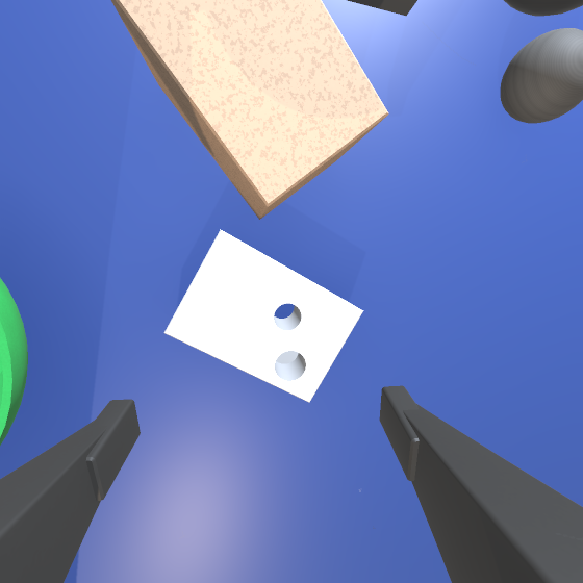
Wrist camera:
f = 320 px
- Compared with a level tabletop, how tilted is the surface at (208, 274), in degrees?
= 0
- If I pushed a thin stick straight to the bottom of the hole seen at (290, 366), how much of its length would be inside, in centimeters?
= 2.3
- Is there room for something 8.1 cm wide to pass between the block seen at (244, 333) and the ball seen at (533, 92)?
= yes
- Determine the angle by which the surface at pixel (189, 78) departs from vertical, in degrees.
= 90
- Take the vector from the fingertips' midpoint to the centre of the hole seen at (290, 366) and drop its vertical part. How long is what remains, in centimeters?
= 2.2
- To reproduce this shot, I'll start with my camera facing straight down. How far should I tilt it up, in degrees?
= 12
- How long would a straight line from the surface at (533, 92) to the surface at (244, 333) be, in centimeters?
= 18.2
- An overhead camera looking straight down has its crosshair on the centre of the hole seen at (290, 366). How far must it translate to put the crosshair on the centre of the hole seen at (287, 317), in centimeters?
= 2.5
